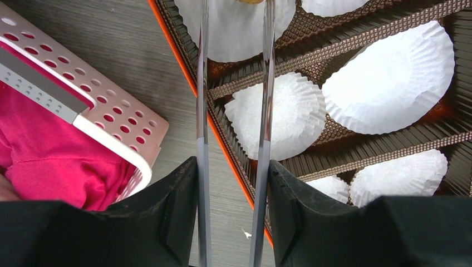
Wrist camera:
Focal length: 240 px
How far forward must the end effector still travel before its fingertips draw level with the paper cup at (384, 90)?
Estimated 8.5 cm.
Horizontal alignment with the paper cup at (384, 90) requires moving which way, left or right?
I'd say right.
